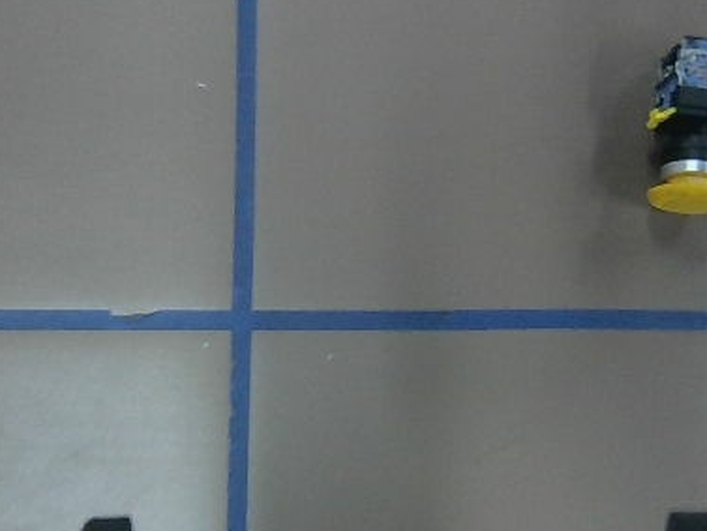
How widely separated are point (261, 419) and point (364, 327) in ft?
0.22

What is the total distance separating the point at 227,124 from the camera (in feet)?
1.43

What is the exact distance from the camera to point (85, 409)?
1.368 ft

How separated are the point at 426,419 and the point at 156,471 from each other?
134 mm

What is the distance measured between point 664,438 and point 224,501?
22.0 cm

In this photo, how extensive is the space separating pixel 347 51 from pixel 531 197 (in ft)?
0.38

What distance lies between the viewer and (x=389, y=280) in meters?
0.43

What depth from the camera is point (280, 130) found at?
43.7cm

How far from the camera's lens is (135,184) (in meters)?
0.43

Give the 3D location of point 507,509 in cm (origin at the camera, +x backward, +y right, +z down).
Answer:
(-42.5, 7.6, 12.0)

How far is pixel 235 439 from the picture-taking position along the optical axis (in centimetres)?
42.0

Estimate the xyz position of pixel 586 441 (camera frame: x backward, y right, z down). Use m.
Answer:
(-0.431, 0.115, 0.087)

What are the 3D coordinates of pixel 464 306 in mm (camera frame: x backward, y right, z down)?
(-434, 55, 21)

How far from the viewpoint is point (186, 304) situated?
1.395ft

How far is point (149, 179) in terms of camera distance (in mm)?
430

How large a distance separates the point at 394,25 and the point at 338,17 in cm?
2.8

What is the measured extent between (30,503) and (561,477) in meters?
0.26

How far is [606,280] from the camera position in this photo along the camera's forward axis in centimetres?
44.0
